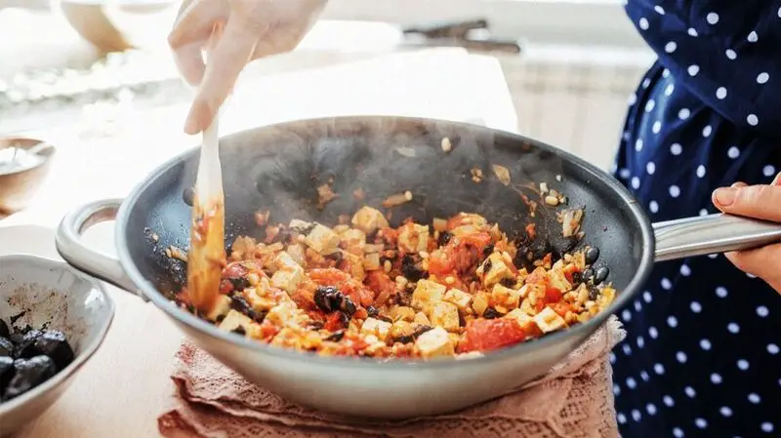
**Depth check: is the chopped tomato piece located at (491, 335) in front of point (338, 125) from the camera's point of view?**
Yes.

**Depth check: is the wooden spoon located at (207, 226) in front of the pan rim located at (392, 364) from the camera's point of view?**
No.

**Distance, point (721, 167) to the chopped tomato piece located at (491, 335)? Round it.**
It's about 26 cm.

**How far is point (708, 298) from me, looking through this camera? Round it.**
Depth: 82 cm.

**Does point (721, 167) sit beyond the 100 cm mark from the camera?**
No.

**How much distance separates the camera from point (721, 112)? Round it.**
I'd say 78 cm.

